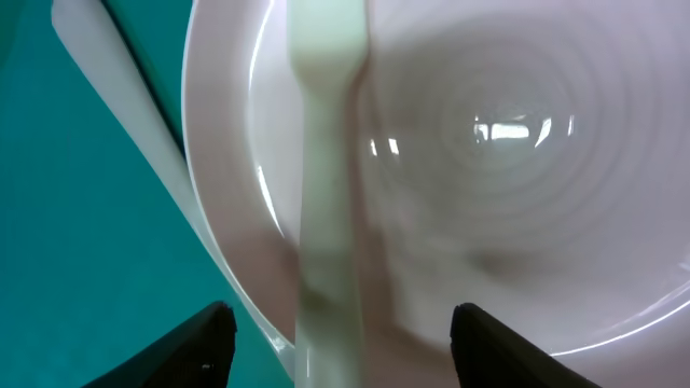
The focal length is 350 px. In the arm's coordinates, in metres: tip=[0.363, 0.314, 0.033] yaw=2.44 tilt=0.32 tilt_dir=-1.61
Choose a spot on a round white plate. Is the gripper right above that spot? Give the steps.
Round white plate: at (523, 101)
Spot straight below the gripper: (349, 301)
Offset right in the image ~ 0.048 m
Offset up in the image ~ 0.059 m
Image right, in the arm's axes = (cos(yaw), sin(yaw)) = (cos(2.44), sin(2.44)) = (-0.764, 0.645)
Image up, in the arm's axes = (-sin(yaw), cos(yaw)) = (-0.645, -0.764)
Move = offset right * image right + offset up * image up = 0.048 * (-0.764, 0.645) + 0.059 * (-0.645, -0.764) = (-0.075, -0.014) m
Goal = tip + move = (0.363, 0.314) + (-0.075, -0.014) = (0.288, 0.300) m
Length of the move = sqrt((-0.075)**2 + (-0.014)**2) = 0.076 m
Lined up (within 0.02 m)? 0.076 >= 0.02, so no
